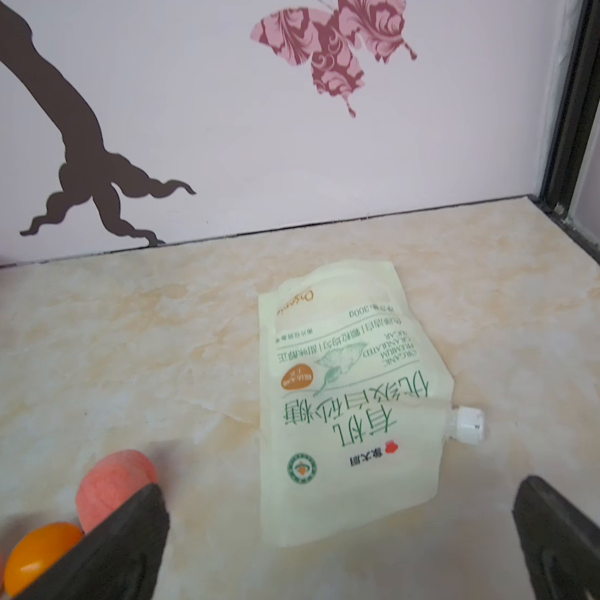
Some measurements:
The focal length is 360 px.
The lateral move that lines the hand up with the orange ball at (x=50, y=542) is 0.146 m left.
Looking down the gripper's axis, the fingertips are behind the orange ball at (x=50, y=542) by 0.050 m.
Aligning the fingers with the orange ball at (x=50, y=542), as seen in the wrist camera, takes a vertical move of 0.101 m down.
